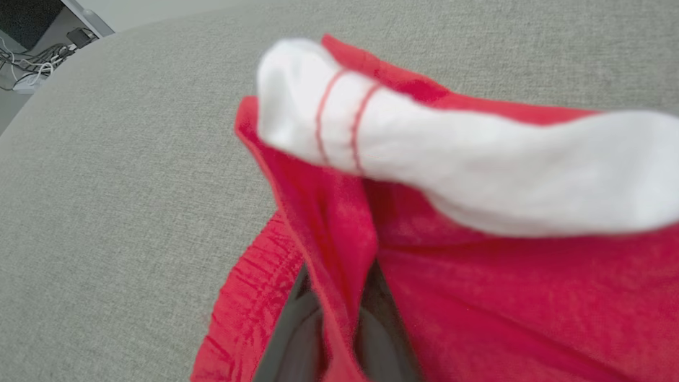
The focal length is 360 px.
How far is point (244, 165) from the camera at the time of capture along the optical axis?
210 mm

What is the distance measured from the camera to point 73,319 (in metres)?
0.196

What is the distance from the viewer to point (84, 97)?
1.162 ft

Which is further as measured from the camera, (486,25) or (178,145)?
(178,145)

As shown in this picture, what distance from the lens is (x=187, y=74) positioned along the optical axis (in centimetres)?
29.9

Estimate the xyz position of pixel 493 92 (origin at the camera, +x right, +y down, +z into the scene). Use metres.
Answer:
(0.076, -0.048, 0.179)

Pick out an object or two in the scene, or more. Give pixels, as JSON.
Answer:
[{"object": "garment", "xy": [522, 297]}]

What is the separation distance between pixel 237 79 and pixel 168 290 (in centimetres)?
15.9

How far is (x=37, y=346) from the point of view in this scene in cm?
19.7

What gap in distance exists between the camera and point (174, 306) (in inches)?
6.90

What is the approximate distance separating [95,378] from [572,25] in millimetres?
306

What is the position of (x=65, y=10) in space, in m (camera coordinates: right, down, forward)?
(-1.362, -0.897, 1.752)

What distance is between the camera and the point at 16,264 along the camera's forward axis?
9.63 inches

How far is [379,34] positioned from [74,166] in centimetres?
25.7

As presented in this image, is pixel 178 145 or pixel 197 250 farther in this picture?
pixel 178 145

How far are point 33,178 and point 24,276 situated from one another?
0.108 metres

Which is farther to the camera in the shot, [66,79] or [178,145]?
[66,79]

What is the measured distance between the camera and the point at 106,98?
1.082ft
